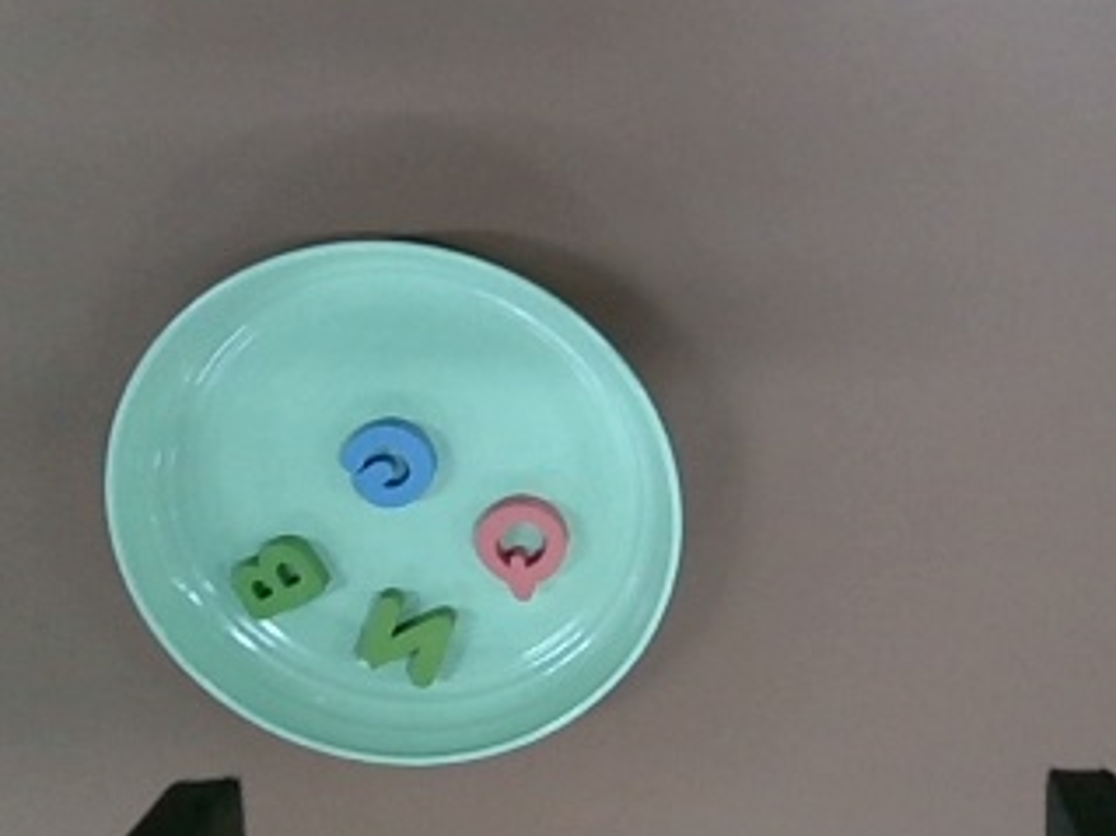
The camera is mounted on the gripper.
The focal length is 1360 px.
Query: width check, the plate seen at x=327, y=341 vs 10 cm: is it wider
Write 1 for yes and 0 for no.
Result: 1
